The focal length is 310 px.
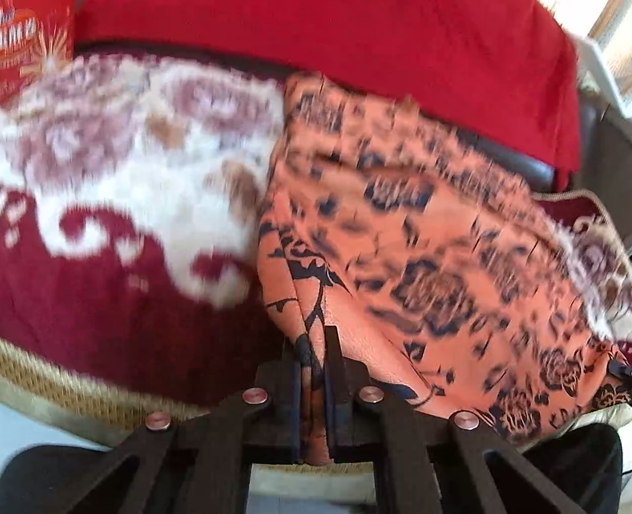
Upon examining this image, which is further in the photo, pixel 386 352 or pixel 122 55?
pixel 122 55

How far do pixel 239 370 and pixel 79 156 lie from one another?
228 millimetres

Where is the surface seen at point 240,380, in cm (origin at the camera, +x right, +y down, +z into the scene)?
(-4.5, 7.4, 17.3)

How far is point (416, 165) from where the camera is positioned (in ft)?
1.104

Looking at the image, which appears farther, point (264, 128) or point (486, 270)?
point (264, 128)

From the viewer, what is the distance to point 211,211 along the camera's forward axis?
23.4cm

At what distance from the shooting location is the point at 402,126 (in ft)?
1.273

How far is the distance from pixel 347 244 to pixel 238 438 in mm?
204

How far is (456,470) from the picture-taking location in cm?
5.4

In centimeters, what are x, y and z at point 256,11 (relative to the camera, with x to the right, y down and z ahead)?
(-10.2, -44.2, 42.0)

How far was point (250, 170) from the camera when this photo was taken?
286 mm

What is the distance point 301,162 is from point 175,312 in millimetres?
188

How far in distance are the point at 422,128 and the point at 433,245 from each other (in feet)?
0.731

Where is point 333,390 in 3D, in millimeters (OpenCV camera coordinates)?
(5, 39, 84)

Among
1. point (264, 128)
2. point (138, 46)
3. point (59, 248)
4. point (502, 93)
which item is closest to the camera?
point (59, 248)

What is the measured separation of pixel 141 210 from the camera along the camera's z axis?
202 millimetres

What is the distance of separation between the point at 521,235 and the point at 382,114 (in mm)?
251

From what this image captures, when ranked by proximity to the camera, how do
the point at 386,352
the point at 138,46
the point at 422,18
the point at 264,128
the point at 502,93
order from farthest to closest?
the point at 502,93, the point at 422,18, the point at 138,46, the point at 264,128, the point at 386,352

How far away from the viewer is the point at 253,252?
230 mm

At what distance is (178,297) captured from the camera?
184 millimetres

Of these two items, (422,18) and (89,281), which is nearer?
(89,281)

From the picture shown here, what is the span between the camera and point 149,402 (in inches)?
5.78

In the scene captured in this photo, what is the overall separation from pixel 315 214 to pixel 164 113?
197 mm
